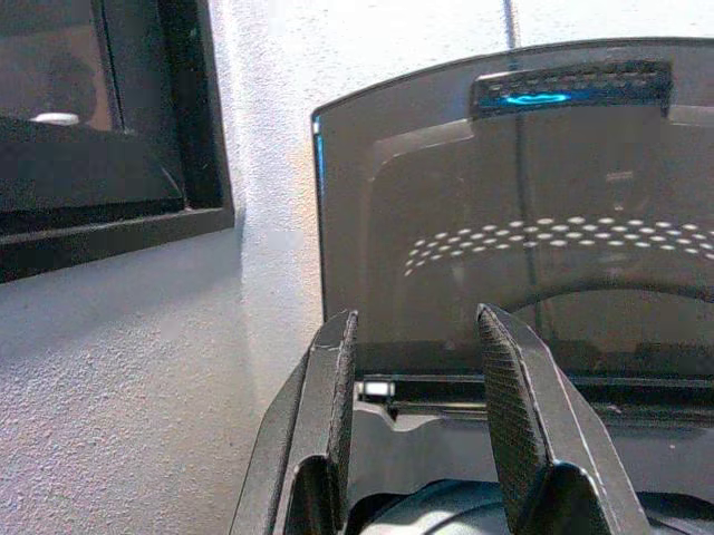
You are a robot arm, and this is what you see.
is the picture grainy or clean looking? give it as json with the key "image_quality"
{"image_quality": "grainy"}
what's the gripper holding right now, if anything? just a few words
nothing, it's empty
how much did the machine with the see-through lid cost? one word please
unknown
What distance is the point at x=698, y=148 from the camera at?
36 centimetres
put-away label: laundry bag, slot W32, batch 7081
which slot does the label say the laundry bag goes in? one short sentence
it goes in slot W32.
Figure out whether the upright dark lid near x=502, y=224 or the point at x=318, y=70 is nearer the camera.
the upright dark lid near x=502, y=224
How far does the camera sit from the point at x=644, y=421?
38 centimetres
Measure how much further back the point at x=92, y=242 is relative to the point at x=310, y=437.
27 centimetres
